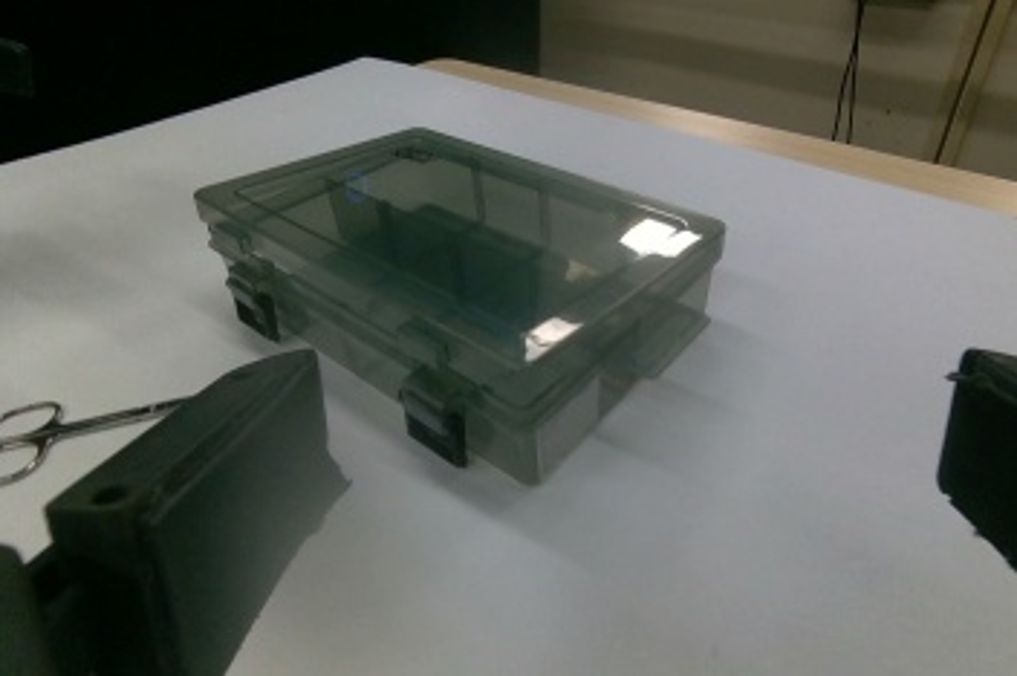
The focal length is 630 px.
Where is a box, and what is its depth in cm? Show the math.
Position in the image: (469, 287)
Opposite edges: (201, 221), (667, 366)
Apparent span = √((667 − 201)² + (366 − 221)²) = 488 px
True span ≈ 21.1 cm
Distance = focal length × true span / apparent span = 630 × 21.1 / 488 = 27.2 cm
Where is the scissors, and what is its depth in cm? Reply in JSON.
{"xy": [36, 423], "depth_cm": 24.6}
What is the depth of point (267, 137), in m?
0.481
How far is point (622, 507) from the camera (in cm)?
21.2
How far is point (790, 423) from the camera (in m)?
0.239
